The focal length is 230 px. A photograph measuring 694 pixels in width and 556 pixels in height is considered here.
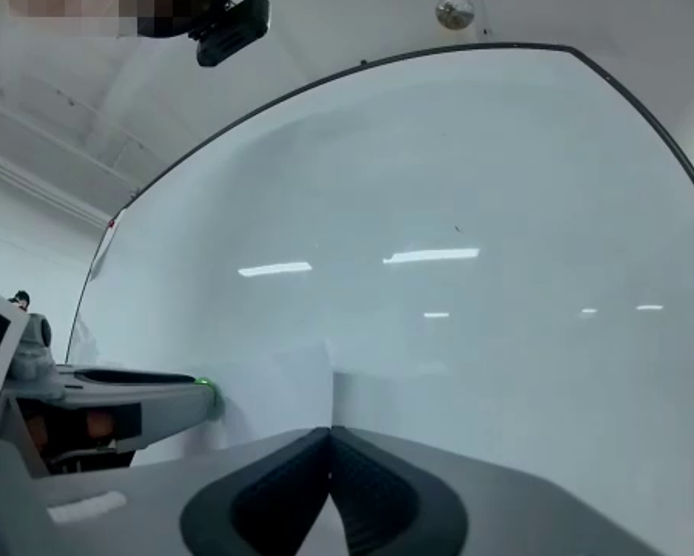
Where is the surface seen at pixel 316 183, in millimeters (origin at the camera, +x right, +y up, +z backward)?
(-26, 84, -201)

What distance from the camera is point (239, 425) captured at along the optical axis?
0.131 meters

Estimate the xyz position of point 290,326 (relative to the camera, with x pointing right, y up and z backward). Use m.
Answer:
(-0.038, -0.032, -0.150)

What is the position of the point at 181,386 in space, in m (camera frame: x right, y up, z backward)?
(-0.109, -0.069, -0.121)

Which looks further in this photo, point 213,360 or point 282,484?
point 213,360

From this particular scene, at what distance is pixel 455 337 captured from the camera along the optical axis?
114mm

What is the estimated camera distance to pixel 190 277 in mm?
217

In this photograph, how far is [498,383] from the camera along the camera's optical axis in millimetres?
98

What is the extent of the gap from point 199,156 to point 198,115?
2.645 meters

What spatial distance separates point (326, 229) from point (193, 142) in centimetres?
319.2

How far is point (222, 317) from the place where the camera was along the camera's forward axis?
0.176m

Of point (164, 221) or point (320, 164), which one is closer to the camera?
point (320, 164)

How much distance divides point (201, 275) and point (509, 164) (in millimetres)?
281

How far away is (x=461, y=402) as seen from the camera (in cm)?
10.0

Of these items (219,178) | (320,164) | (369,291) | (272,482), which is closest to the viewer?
(272,482)

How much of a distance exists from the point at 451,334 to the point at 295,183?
0.185m

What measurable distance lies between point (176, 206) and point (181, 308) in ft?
0.671

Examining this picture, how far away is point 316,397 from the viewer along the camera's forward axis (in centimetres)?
12.4

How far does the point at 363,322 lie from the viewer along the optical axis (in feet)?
0.442

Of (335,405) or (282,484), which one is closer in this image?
(282,484)

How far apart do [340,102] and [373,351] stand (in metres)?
0.285

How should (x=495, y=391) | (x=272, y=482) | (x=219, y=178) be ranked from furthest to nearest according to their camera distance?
1. (x=219, y=178)
2. (x=495, y=391)
3. (x=272, y=482)

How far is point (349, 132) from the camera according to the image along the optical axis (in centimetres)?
21.9
